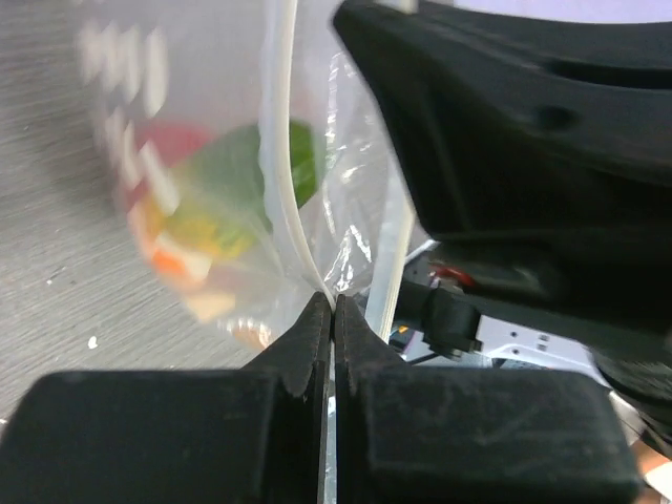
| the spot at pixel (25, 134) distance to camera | 26.3 cm |
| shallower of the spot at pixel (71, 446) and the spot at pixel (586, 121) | the spot at pixel (71, 446) |
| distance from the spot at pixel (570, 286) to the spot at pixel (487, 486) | 8.6 cm |
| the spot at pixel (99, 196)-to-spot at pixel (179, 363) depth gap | 6.9 cm |
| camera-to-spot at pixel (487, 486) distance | 2.9 cm |
